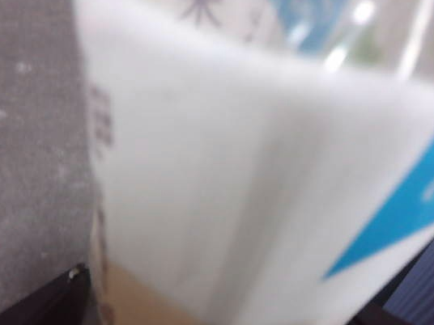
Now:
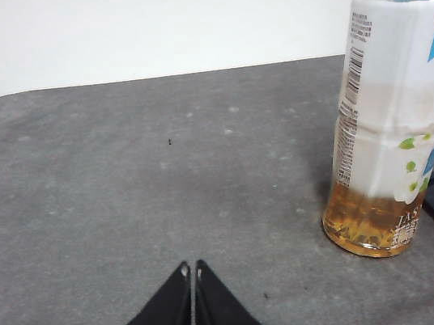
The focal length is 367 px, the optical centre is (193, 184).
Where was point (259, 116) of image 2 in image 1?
[62, 86]
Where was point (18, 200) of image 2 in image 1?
out of view
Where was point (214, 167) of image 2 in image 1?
out of view
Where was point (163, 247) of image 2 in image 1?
out of view
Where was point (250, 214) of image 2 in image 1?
out of view
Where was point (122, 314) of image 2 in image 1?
out of view
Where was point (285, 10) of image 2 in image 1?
out of view
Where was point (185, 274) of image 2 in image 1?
on the gripper
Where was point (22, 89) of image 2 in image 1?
out of view
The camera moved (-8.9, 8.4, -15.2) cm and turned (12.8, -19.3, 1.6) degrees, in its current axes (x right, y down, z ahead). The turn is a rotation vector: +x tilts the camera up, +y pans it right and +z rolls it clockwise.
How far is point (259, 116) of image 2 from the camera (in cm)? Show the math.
In image 1: (62, 86)
Lens distortion: small
With the camera's turn undone = (62, 86) rotated by (-12.8, 19.3, -1.6) degrees = (192, 176)
Shift in x = 192 - 259 = -67 px
Pixels from centre = 192 - 193 = -1 px
Depth = (focal length * move right - pixels from centre * move ahead) / shift = (367 * (-8.9) - (-1) * (-15.2)) / (-67) = (-3266.3 - 15.2) / (-67) = -3281.5 / (-67) = 49.0 cm
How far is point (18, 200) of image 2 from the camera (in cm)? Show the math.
In image 1: out of view, so can't triangulate
Depth by eye ~ 37.9 cm
